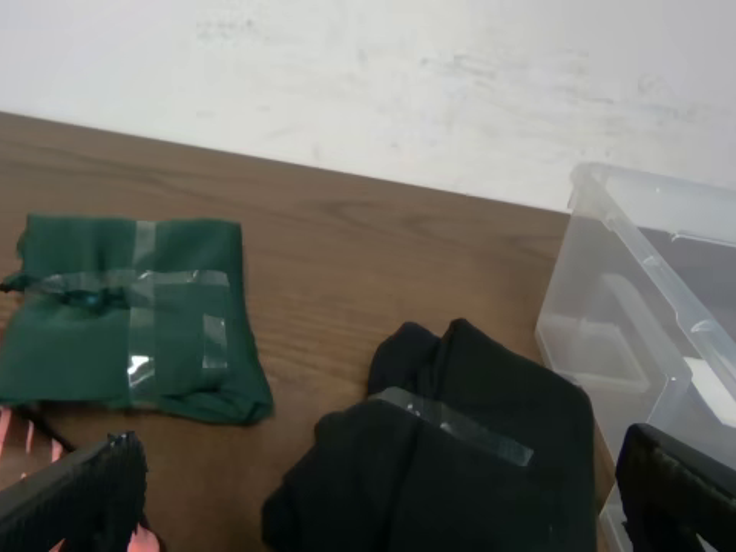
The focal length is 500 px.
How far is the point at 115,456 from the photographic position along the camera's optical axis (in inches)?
3.36

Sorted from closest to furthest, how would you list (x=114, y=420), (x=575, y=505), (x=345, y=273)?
(x=575, y=505) → (x=114, y=420) → (x=345, y=273)

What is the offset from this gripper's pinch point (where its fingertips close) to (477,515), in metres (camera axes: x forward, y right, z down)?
(0.110, 0.046, 0.066)

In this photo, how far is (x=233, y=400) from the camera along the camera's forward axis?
266mm

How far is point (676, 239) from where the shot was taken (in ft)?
1.20

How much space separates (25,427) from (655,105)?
61.5 cm

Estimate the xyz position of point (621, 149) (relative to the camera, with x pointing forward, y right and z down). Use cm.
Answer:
(56.2, 28.9, -14.4)

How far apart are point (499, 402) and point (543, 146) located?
0.39 m

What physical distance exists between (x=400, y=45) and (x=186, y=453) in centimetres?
43.8

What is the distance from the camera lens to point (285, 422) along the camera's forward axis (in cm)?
28.9

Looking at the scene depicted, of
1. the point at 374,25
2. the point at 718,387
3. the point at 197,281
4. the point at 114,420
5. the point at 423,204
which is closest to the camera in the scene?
the point at 718,387

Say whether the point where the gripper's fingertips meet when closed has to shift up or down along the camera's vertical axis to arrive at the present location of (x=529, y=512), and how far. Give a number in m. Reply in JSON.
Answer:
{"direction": "down", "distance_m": 0.069}

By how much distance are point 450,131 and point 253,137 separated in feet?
0.74

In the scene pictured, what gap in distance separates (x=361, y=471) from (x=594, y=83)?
0.49m

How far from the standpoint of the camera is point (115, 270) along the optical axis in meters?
0.30

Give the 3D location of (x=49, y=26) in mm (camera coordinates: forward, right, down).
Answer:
(523, -336, -263)

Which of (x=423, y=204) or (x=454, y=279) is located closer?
(x=454, y=279)

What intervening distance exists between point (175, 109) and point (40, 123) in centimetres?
15.6

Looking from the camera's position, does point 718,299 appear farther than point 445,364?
Yes

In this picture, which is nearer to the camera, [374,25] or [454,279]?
[454,279]

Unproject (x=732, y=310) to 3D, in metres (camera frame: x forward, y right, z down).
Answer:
(0.396, 0.294, 0.028)

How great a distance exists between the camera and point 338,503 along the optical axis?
0.20m

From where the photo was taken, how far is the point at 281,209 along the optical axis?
0.50 m

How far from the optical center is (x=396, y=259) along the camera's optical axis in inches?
18.00

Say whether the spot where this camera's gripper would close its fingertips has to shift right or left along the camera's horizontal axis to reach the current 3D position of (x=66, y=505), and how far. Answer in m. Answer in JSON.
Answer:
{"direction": "left", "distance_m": 0.044}

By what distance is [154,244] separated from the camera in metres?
0.33

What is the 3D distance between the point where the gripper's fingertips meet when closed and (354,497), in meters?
0.12
